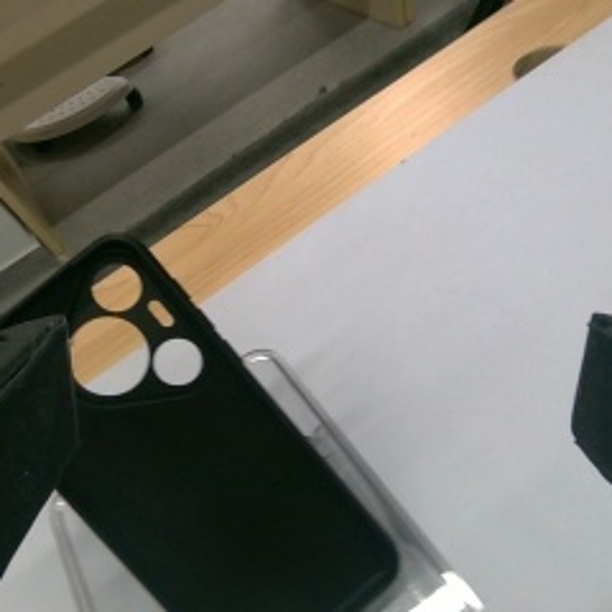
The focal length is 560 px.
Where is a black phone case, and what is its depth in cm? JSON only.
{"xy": [200, 485], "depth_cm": 20.3}
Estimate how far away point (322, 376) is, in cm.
28.2
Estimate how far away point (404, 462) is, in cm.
24.4
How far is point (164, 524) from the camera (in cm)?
20.2
